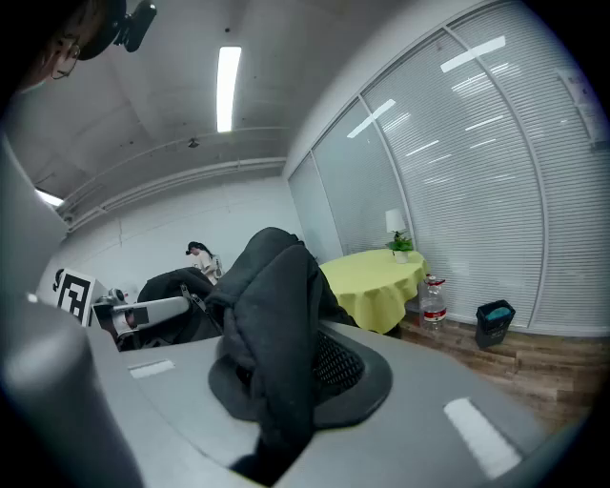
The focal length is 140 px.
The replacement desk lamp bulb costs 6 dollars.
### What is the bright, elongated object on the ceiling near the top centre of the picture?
It is a ceiling light.

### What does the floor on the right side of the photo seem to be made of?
The floor seems to be made of wood or a wood-look material.

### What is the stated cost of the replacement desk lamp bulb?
6 dollars

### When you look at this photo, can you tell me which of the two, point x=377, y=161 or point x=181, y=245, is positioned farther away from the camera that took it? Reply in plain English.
That would be point x=181, y=245.

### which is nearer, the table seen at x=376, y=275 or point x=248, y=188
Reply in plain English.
The table seen at x=376, y=275 is closest.

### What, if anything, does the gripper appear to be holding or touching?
The gripper appears to be touching a piece of black fabric.

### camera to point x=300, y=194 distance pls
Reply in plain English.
Approximately 2.89 meters.

